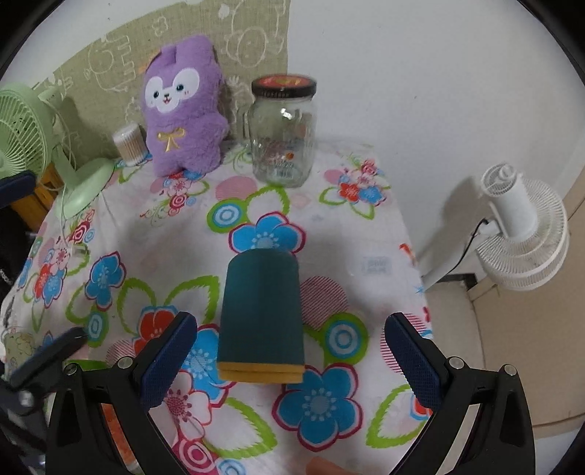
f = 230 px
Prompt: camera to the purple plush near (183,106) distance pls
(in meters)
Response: around 0.23 meters

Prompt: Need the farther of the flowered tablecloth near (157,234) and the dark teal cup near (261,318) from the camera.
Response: the flowered tablecloth

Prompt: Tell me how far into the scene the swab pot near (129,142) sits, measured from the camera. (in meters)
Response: around 0.30 meters

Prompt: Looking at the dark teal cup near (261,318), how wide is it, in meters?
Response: around 0.06 meters

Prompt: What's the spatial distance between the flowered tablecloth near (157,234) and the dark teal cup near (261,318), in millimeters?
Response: around 194 millimeters

